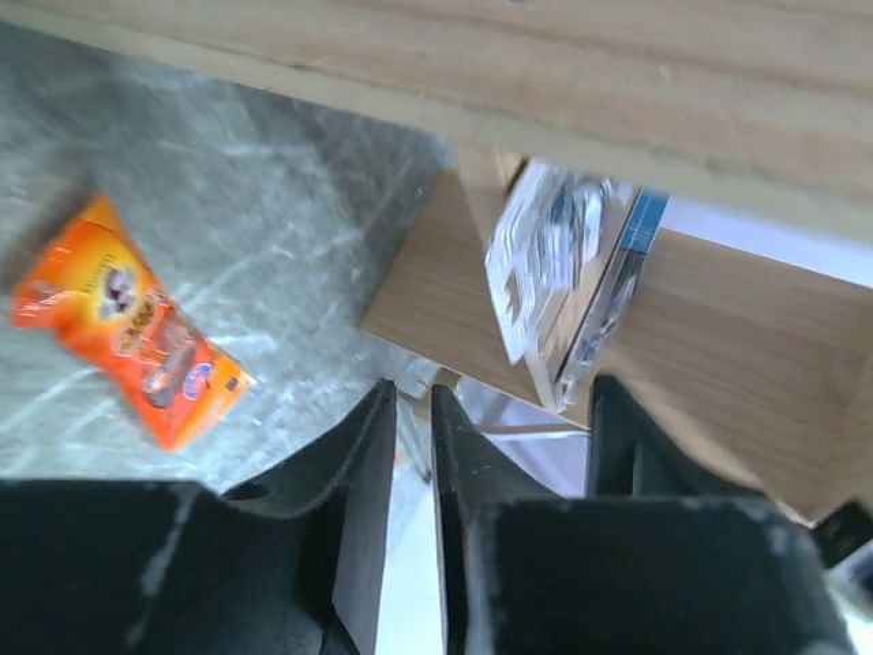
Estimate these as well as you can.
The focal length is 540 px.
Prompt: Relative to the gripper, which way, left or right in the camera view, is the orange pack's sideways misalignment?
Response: Left.

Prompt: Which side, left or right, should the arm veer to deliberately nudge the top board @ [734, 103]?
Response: Right.

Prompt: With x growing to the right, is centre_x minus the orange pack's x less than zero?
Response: No.

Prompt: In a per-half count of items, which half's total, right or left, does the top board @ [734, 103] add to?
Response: Right.

